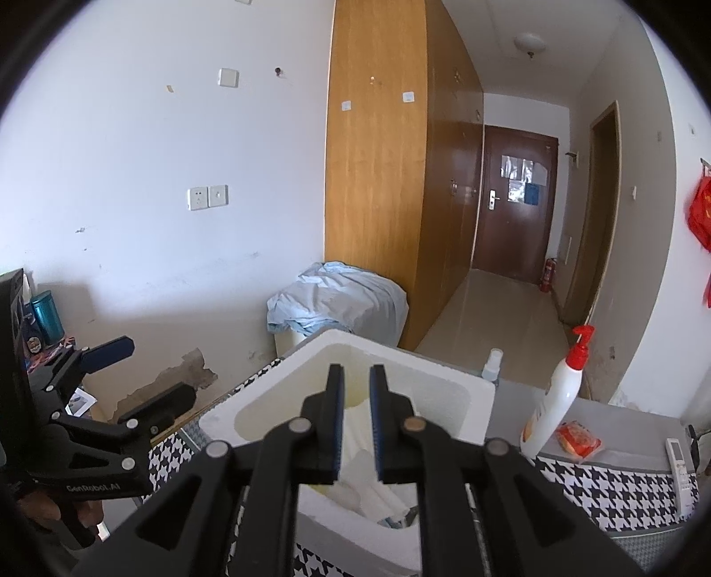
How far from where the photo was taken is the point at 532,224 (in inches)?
115.28

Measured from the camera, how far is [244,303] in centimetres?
121.8

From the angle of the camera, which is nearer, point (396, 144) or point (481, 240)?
point (396, 144)

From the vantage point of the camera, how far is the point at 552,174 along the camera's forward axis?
2.522 metres

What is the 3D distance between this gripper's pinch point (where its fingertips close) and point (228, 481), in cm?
8.4

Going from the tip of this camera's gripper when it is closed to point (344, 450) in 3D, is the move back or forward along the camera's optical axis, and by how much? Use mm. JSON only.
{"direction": "forward", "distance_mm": 86}

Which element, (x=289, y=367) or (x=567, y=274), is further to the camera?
(x=567, y=274)

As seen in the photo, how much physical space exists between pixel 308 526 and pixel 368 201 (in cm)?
143.6

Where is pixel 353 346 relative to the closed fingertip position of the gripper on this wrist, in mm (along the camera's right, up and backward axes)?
(-3, -7, -136)

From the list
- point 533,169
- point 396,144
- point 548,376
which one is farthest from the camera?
point 533,169

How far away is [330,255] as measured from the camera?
64.81 inches

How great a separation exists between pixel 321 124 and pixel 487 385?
1546 millimetres

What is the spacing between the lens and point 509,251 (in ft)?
10.582

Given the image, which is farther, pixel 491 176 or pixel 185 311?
pixel 491 176

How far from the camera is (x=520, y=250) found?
3129 mm

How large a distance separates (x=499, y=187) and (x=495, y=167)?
0.948ft

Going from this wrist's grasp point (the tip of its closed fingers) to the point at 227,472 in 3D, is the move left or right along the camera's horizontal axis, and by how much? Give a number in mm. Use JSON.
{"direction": "left", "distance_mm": 34}

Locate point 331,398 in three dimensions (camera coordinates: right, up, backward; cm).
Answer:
(-0.8, -3.4, -9.1)

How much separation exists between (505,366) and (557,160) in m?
2.845

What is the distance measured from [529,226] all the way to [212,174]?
139.92 inches

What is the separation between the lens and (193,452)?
0.283m

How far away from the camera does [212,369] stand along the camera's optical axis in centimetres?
112.3

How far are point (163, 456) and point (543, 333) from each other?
8.562 feet

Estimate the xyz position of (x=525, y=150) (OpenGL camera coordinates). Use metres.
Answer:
(2.189, 1.959, -2.596)

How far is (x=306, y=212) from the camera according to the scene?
1421 mm

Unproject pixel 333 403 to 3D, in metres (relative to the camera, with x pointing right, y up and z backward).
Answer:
(-0.007, -0.034, -0.088)

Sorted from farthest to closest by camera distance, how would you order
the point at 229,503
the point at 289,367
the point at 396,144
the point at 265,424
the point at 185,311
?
the point at 396,144, the point at 185,311, the point at 289,367, the point at 265,424, the point at 229,503
